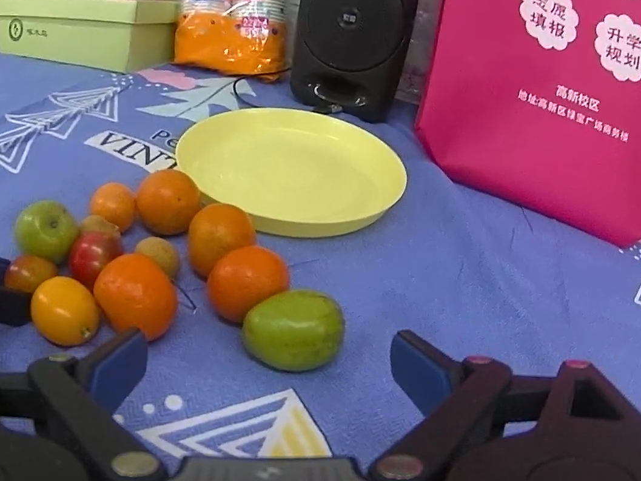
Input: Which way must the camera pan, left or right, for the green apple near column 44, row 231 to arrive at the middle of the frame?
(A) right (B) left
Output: (B) left
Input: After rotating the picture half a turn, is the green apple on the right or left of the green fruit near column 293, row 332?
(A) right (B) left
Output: (A) right
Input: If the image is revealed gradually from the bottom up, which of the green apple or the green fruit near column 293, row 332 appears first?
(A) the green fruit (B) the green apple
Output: (A) the green fruit
